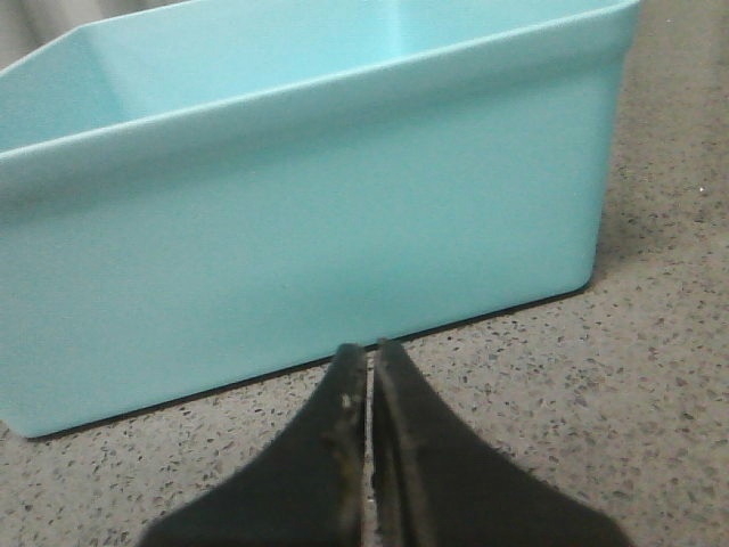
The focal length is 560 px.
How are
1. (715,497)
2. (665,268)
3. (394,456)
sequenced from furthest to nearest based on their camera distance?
(665,268) > (715,497) > (394,456)

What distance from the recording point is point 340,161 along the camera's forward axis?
0.525 feet

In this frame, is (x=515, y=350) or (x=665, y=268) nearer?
(x=515, y=350)

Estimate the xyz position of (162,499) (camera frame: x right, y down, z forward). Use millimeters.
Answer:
(-62, 76, 173)

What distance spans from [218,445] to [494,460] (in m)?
0.140

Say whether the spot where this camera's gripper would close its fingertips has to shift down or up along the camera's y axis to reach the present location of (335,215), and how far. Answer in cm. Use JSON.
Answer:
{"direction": "up", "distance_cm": 4.4}

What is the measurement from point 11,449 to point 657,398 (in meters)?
0.218

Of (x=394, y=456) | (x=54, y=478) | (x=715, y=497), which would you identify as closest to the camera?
(x=394, y=456)

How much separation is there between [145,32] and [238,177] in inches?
12.20

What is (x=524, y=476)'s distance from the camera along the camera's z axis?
0.215ft

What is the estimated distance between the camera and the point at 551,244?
19.6 cm

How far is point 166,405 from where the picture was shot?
20.7cm

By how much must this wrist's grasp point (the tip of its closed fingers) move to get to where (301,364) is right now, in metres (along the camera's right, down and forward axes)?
(-0.023, 0.008, 0.089)

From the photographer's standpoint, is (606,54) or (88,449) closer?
(606,54)

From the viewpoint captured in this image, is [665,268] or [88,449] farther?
[665,268]

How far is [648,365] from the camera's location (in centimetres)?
18.2

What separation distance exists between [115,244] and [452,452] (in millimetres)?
125

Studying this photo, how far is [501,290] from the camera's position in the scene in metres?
0.204

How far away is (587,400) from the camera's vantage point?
0.175 metres

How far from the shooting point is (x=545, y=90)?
162 millimetres

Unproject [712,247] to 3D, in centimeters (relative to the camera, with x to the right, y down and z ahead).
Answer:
(13.8, -0.1, 22.5)

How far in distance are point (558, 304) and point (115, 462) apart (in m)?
0.166

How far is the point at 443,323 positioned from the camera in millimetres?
208

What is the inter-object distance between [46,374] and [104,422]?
0.033 metres

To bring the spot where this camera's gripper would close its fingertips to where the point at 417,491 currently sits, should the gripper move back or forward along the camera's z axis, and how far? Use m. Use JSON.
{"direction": "back", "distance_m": 0.056}

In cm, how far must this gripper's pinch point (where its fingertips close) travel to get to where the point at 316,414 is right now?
3.6

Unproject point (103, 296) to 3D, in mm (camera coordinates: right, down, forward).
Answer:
(-79, 14, 170)
